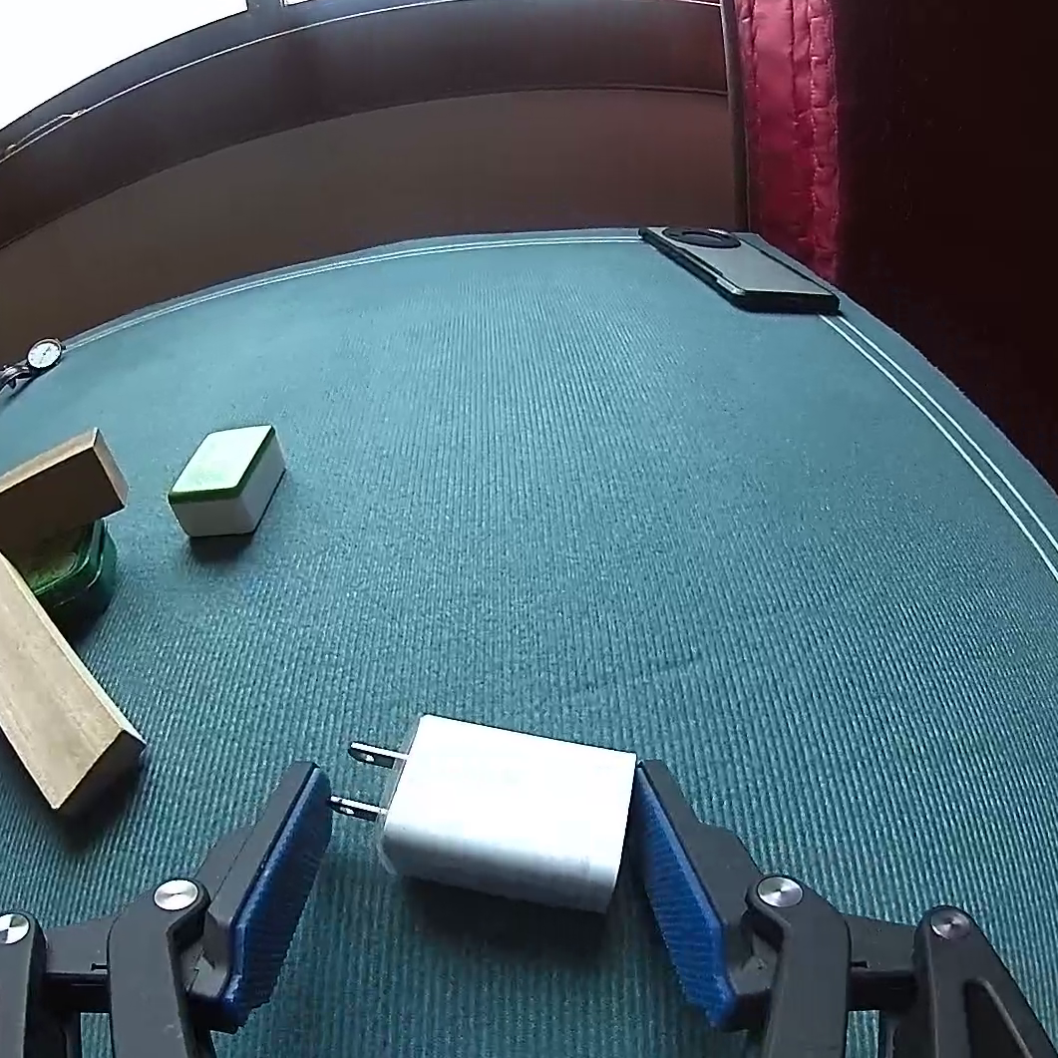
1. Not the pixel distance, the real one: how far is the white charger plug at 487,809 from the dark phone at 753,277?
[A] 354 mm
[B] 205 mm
A
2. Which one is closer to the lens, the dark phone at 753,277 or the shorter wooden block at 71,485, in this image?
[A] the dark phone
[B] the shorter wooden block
B
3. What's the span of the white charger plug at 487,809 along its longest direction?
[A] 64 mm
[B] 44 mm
B
